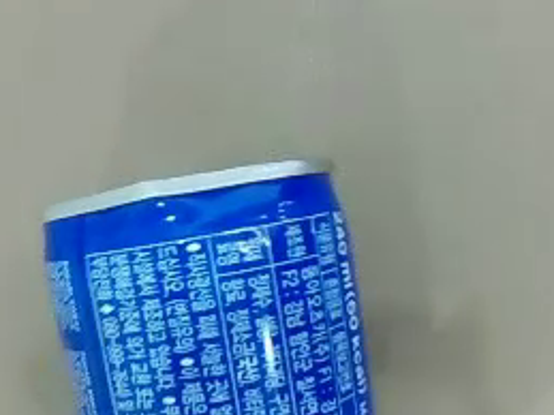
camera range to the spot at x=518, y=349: 13.8 centimeters
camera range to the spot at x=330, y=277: 10.7 centimeters
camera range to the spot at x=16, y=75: 14.5 centimeters
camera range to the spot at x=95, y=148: 14.4 centimeters
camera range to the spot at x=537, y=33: 13.4 centimeters
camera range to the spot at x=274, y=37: 13.9 centimeters
